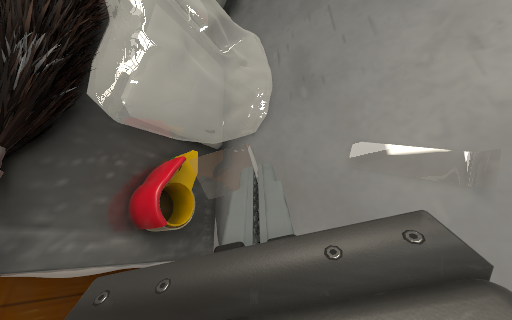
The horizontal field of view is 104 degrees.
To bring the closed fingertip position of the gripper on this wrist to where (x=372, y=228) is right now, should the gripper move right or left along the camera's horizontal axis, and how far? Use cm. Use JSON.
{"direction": "right", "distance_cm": 3.1}

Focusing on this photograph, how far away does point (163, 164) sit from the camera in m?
0.350

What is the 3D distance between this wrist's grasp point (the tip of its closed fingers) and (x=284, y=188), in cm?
24.9

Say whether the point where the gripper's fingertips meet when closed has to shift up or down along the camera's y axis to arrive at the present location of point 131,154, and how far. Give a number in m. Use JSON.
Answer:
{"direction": "up", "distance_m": 0.022}

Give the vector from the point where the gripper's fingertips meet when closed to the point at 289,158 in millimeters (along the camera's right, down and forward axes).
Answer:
(66, -16, 255)

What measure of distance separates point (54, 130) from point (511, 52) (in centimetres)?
61.2

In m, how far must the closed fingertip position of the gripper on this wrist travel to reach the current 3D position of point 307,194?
0.234

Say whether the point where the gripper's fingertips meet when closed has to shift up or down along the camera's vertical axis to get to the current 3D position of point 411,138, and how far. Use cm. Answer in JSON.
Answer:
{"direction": "up", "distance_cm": 4.5}

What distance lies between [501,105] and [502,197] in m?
0.120

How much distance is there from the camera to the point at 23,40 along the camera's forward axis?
217 millimetres

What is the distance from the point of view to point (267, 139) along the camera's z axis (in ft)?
1.495

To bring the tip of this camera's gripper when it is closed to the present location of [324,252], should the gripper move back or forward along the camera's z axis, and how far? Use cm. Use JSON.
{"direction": "back", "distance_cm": 9.7}

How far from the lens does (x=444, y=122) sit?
0.930ft

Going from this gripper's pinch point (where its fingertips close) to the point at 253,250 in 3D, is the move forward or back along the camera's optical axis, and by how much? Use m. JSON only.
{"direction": "back", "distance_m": 0.090}

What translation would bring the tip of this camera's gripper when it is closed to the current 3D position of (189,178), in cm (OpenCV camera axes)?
(-12.0, 2.0, 20.0)

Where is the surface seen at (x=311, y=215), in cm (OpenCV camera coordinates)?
(9.6, 9.6, 34.6)

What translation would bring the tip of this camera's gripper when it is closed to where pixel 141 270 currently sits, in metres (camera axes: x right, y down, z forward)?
(-0.041, 0.025, -0.085)

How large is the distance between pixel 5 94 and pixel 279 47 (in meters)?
0.515

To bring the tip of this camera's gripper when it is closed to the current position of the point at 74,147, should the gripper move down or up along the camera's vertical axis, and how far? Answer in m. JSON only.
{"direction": "up", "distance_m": 0.030}

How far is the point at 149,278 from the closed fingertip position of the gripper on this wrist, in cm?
9.9
